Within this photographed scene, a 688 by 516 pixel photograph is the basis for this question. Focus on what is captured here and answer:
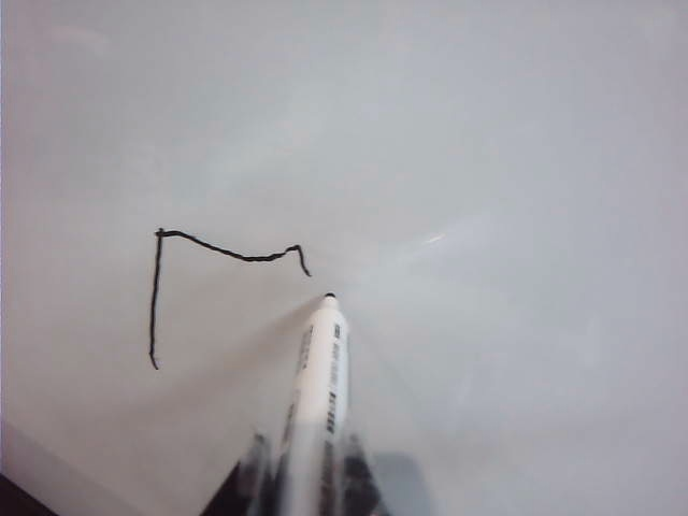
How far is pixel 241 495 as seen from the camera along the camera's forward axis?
8.2 centimetres
